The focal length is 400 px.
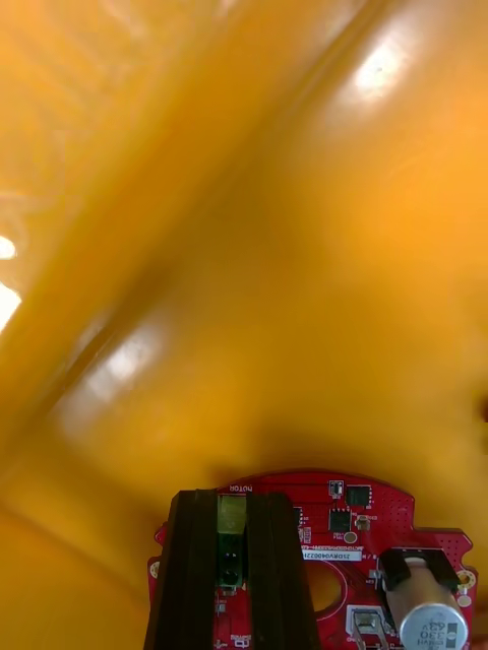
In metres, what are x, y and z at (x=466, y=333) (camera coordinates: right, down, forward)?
(0.060, 0.005, 0.103)

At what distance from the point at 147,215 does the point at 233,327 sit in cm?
3.7

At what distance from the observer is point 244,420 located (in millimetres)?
120

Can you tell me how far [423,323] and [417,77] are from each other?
57 mm

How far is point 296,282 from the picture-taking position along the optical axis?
104 millimetres

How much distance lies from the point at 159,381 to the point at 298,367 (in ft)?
0.14

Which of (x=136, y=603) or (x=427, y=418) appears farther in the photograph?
(x=136, y=603)

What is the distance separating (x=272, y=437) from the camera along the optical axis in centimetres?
12.1

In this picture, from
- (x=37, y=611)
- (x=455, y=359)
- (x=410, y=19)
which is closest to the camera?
(x=410, y=19)

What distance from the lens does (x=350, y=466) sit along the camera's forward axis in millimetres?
120

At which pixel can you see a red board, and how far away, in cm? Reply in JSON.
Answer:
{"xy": [408, 518], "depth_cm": 11.7}

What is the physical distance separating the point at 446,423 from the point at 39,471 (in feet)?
0.43

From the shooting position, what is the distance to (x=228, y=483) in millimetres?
127

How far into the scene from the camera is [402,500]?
118 mm

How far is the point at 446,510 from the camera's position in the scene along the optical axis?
0.12 m

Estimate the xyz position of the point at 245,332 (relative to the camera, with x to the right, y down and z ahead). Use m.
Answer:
(0.003, 0.005, 0.110)

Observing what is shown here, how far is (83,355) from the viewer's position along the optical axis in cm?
12.0

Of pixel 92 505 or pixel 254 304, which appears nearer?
pixel 254 304
